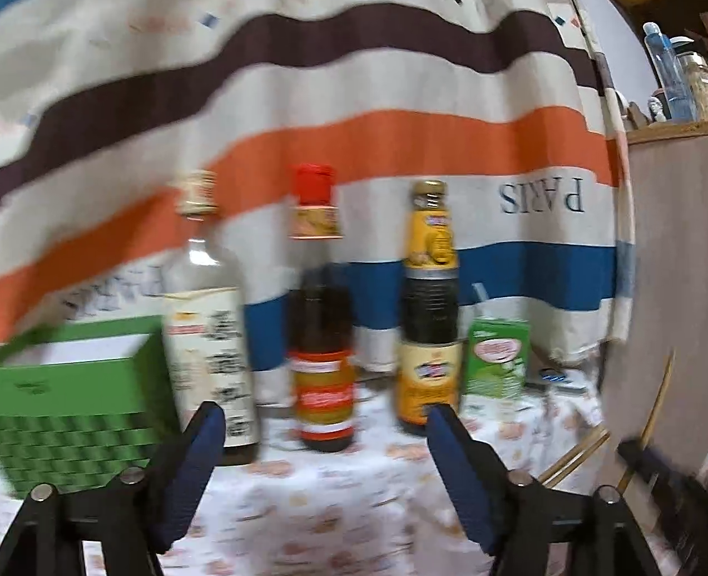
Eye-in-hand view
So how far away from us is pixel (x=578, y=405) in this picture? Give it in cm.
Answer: 35.3
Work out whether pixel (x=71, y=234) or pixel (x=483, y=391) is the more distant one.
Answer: pixel (x=483, y=391)
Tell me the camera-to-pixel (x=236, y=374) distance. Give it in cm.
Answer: 25.3
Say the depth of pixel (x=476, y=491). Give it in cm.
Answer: 7.2
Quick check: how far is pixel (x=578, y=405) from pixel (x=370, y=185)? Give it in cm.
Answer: 36.9
